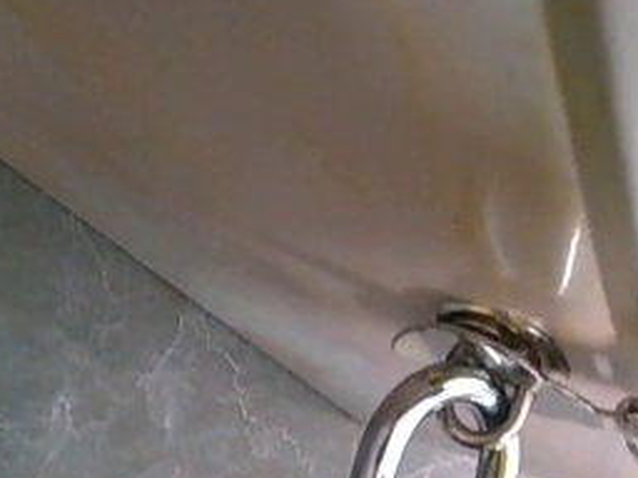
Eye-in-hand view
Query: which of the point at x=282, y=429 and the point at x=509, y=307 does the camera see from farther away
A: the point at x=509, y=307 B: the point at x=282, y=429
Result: B
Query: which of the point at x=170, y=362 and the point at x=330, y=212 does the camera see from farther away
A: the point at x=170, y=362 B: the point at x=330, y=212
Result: A
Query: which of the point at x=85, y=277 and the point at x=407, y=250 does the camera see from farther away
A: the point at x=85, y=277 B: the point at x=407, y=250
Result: A
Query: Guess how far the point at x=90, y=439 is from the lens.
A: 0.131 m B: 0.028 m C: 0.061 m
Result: A
